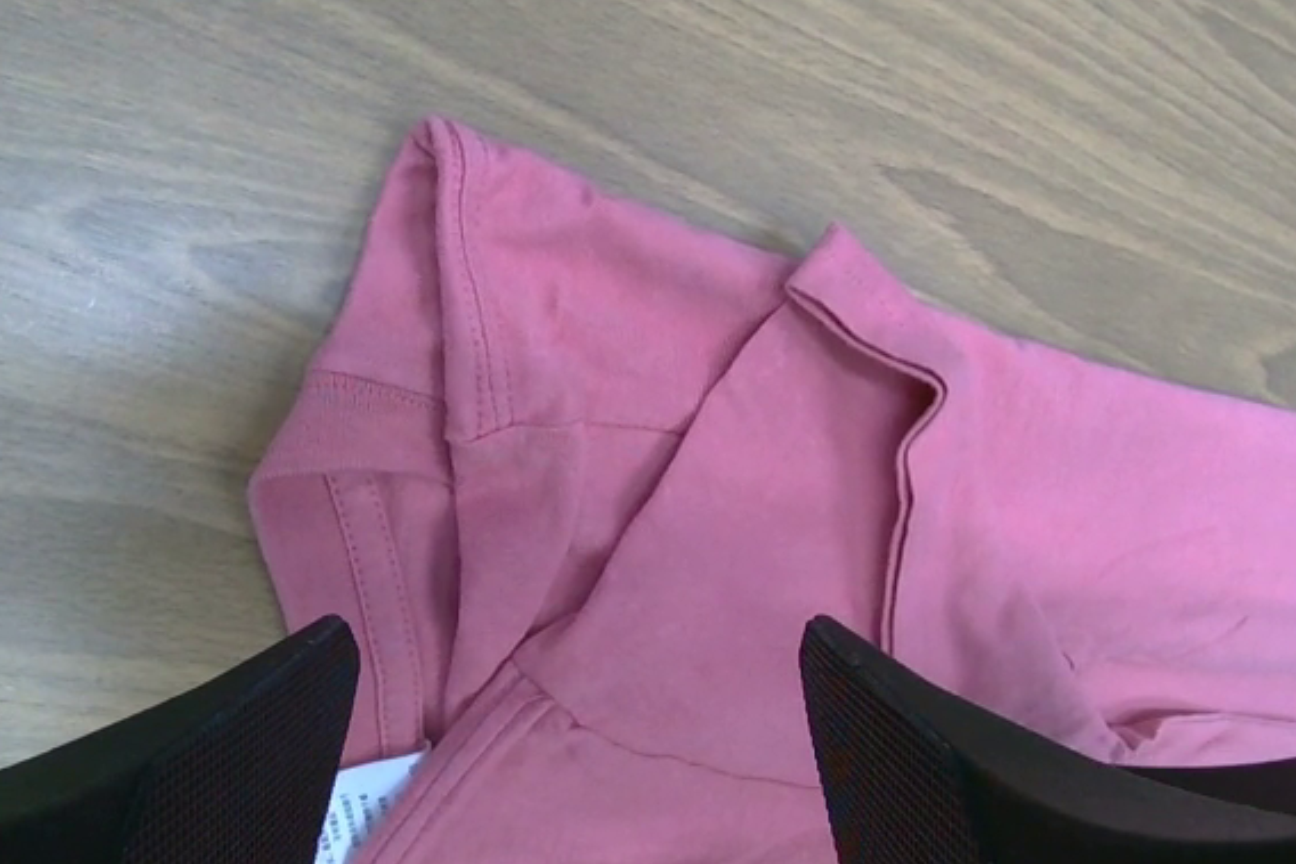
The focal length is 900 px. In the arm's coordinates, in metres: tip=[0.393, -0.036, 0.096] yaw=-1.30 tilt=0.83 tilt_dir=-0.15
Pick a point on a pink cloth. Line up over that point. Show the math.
Pink cloth: pixel (596, 443)
Where the gripper would land: (470, 570)
Error right in the image ~ 0.034 m
Error up in the image ~ 0.029 m
Image right, in the arm's axes = (cos(yaw), sin(yaw)) = (cos(-1.30), sin(-1.30)) = (0.267, -0.964)
Image up, in the arm's axes = (-sin(yaw), cos(yaw)) = (0.964, 0.267)
Move = error right * image right + error up * image up = 0.034 * (0.267, -0.964) + 0.029 * (0.964, 0.267) = (0.037, -0.025) m
New position = tip + move = (0.393, -0.036) + (0.037, -0.025) = (0.430, -0.061) m
Distance to move = sqrt(0.037**2 + (-0.025)**2) = 0.045 m
Already lined up (within 0.02 m)? 0.045 >= 0.02, so no
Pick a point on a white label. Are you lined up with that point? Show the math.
White label: pixel (363, 792)
Where the gripper would land: (470, 570)
Error right in the image ~ -0.025 m
Error up in the image ~ -0.053 m
Image right, in the arm's axes = (cos(yaw), sin(yaw)) = (cos(-1.30), sin(-1.30)) = (0.267, -0.964)
Image up, in the arm's axes = (-sin(yaw), cos(yaw)) = (0.964, 0.267)
Move = error right * image right + error up * image up = -0.025 * (0.267, -0.964) + (-0.053) * (0.964, 0.267) = (-0.058, 0.010) m
New position = tip + move = (0.393, -0.036) + (-0.058, 0.010) = (0.335, -0.026) m
Distance to move = sqrt((-0.058)**2 + 0.010**2) = 0.059 m
Lined up (within 0.02 m)? 0.059 >= 0.02, so no
